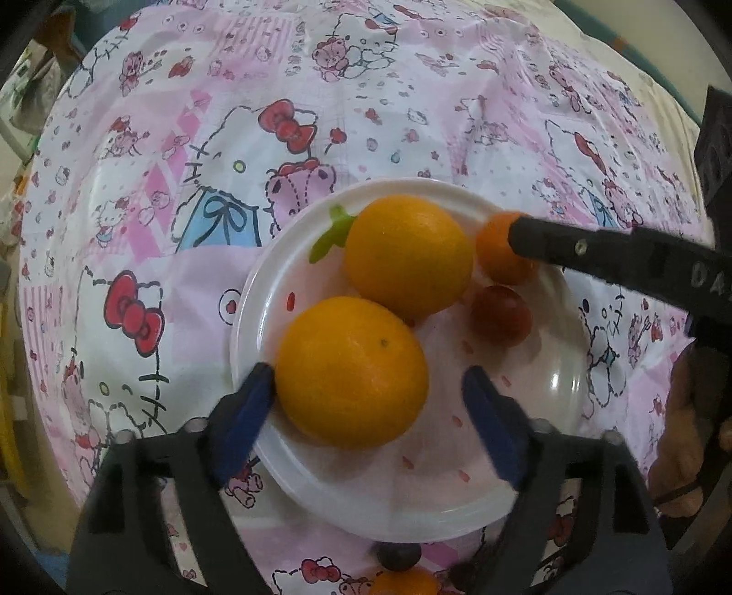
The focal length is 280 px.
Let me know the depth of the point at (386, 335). Roughly 10.0 cm from the viewpoint.
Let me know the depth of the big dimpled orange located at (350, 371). Roughly 8.9 cm from the viewpoint.
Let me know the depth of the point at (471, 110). Roughly 18.6 cm from the viewpoint.
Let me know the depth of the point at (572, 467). Roughly 4.9 cm from the viewpoint.
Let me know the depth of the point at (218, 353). Roughly 12.0 cm from the viewpoint.
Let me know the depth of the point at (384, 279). Roughly 11.5 cm from the viewpoint.
